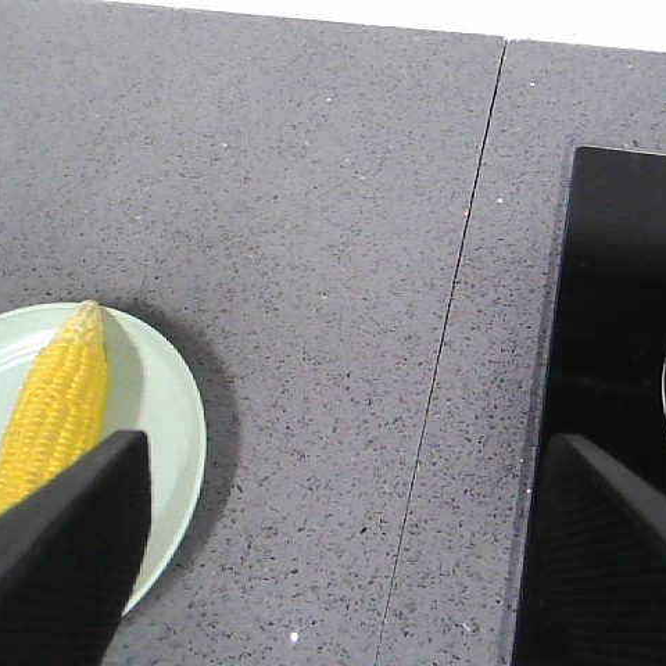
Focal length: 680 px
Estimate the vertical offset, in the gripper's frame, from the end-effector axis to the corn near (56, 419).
0.105 meters down
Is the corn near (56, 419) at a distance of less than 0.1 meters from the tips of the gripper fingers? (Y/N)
N
